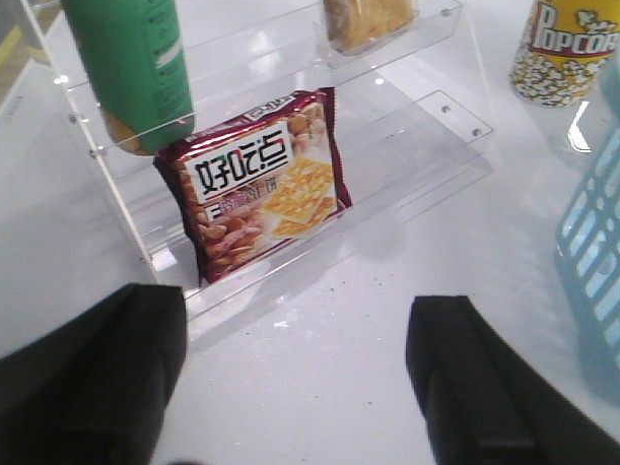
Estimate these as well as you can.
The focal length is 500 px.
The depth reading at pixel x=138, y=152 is 360 millimeters.
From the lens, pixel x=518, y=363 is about 87 millimeters away.
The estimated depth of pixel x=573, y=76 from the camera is 520 millimeters.
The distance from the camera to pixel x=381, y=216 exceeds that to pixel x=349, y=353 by 82 millimeters.
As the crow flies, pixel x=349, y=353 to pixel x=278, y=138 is 172 millimeters.
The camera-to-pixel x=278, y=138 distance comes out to 362 millimeters.
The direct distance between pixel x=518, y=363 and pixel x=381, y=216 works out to 384 millimeters.
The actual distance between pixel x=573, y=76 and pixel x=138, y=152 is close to 444 millimeters.
